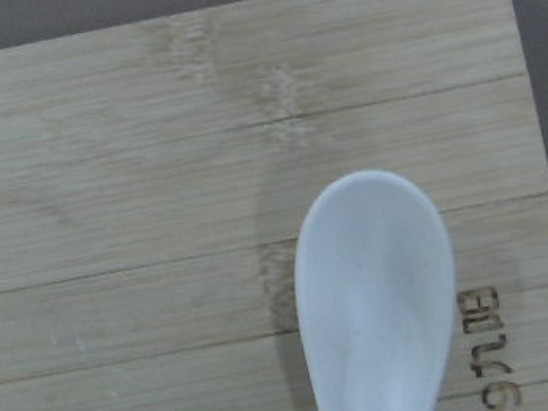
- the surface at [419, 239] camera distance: 0.16 m
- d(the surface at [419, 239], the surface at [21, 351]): 0.10 m
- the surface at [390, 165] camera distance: 0.18 m
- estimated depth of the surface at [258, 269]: 0.18 m
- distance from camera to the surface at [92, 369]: 0.19 m
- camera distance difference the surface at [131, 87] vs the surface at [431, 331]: 0.03 m
